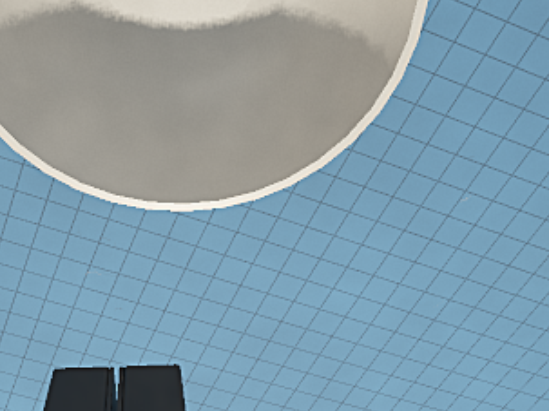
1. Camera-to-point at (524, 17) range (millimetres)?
279 millimeters
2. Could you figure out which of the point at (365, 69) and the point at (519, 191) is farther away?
the point at (519, 191)
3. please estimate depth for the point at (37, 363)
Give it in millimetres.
352 millimeters
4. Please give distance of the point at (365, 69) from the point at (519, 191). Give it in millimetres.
112 millimeters
